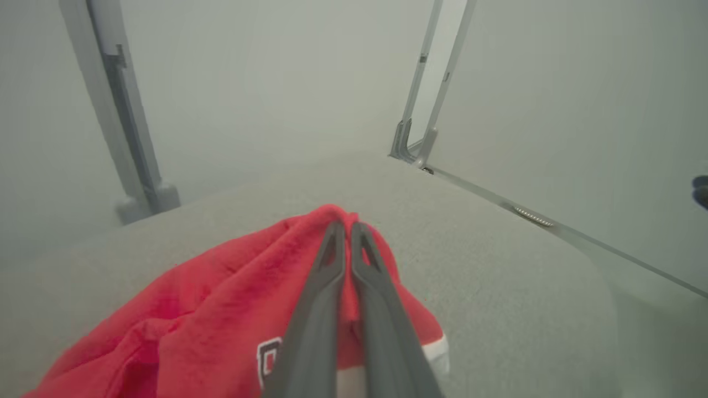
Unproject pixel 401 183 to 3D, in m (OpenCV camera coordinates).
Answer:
(0.081, -0.047, 0.467)

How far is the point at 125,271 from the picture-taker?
9.78 inches

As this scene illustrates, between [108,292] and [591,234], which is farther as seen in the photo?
[591,234]

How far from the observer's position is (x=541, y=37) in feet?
2.632

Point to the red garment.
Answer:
[210, 298]

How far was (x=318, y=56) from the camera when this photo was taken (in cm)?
71.1

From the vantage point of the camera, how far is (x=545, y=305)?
29.9cm

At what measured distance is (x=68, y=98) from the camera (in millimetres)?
389

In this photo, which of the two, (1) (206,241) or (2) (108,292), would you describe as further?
(1) (206,241)

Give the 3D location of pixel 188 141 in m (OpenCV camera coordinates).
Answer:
(-0.353, -0.148, 0.572)

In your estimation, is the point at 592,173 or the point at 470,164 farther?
the point at 470,164

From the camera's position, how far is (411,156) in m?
1.335

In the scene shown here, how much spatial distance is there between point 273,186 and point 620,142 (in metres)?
0.995

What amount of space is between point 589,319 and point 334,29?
79.1 cm

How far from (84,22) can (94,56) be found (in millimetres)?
45

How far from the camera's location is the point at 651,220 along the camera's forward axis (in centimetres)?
78.6

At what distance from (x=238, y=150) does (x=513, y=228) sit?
618mm

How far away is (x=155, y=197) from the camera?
1.888 ft
